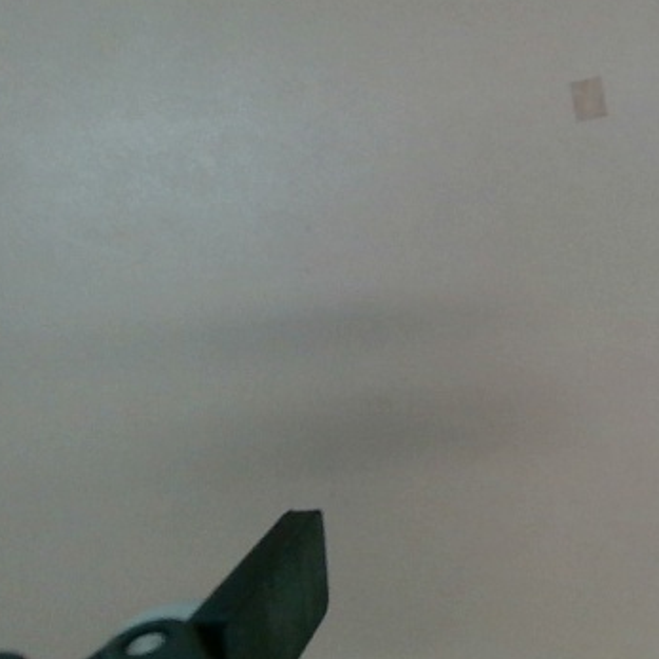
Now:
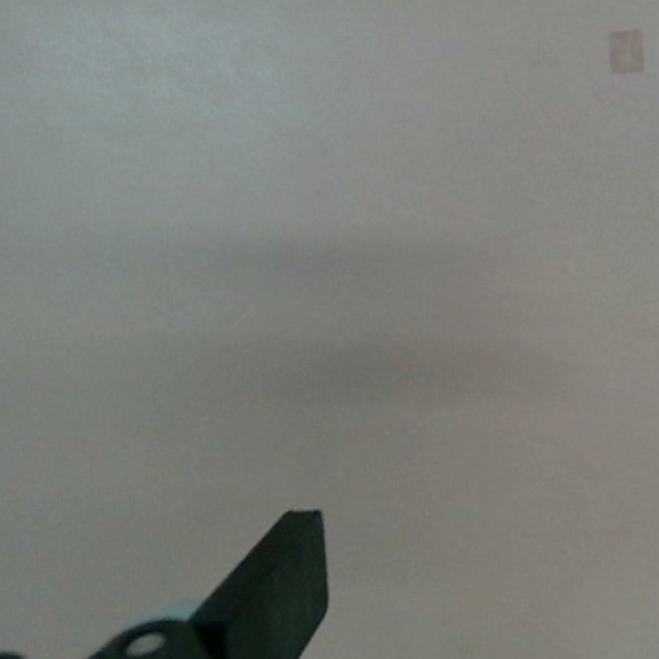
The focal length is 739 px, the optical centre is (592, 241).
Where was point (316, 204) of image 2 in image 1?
[306, 281]
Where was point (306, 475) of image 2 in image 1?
hidden
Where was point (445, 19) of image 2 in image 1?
[411, 89]
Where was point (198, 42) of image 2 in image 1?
[177, 139]
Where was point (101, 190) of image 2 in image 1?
[98, 292]
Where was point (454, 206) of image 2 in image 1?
[440, 267]
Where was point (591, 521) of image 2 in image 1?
[610, 564]
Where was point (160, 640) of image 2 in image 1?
on the gripper
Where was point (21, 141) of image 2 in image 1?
[18, 253]
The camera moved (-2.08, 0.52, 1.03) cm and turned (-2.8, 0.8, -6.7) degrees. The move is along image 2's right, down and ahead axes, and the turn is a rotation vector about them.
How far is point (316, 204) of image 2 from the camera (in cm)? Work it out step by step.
Match in image 1: (306, 281)
Lens distortion: small
With the camera's turn undone = (306, 281) rotated by (2.8, -0.8, 6.7) degrees = (294, 211)
Shift in x = 294 - 316 = -22 px
Pixels from centre = 294 - 592 = -298 px
Depth = (focal length * move right - pixels from centre * move ahead) / shift = (739 * (-2.08) - (-298) * 1.03) / (-22) = (-1537.12 - (-306.94)) / (-22) = -1230.18 / (-22) = 55.9 cm
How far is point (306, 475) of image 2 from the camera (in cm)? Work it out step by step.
Match in image 1: hidden, so can't triangulate
Estimated depth: about 57.9 cm
